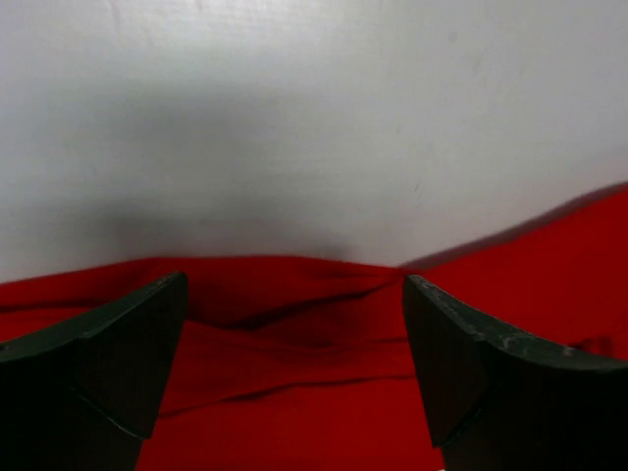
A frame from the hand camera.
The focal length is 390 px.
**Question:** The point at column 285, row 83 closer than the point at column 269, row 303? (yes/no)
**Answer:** Yes.

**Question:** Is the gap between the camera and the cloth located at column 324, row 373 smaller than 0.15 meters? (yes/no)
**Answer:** No.

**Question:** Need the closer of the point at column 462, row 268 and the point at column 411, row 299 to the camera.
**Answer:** The point at column 411, row 299.

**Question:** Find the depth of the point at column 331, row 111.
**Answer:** 0.167 meters.

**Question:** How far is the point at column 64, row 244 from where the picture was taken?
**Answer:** 0.164 meters.

